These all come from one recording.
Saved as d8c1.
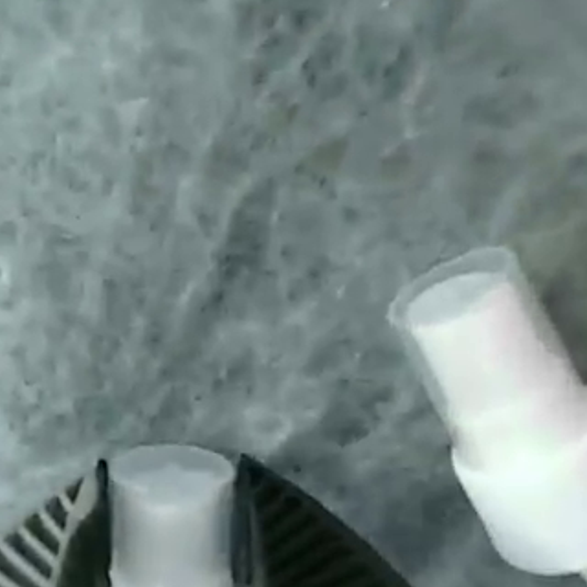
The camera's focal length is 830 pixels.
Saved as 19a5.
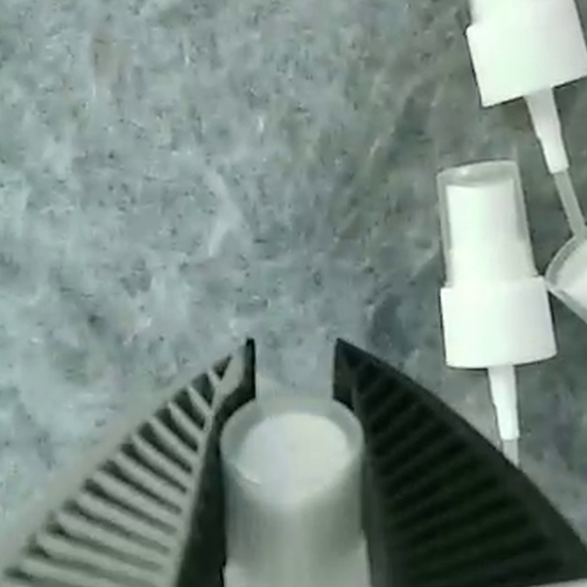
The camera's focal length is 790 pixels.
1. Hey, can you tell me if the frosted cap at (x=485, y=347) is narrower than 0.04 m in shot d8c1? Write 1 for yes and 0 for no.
1
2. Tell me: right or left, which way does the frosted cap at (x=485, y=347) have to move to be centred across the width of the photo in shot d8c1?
left
